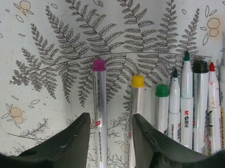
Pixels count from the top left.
(1) Relative to the gripper, how far over to the left or right is the uncapped magenta pen @ <99, 114>? Answer in a sentence.
Solution: The left/right gap between the gripper fingers and the uncapped magenta pen @ <99, 114> measures 0.010 m left.
(2) Moving forward 0.029 m along where it's aimed, does the hand stay short of the uncapped magenta pen @ <99, 114>?
Solution: No
